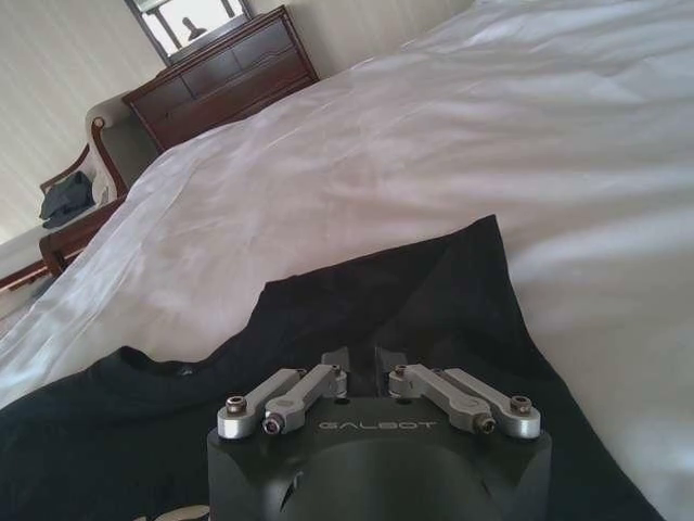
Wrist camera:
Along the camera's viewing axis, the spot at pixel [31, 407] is 385 mm out.
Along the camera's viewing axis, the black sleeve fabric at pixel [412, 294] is 310 mm out.
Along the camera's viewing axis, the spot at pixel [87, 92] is 3016 mm out.
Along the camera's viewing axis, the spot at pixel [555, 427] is 198 mm out.
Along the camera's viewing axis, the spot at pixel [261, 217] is 561 mm out.
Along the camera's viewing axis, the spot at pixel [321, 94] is 1080 mm out.
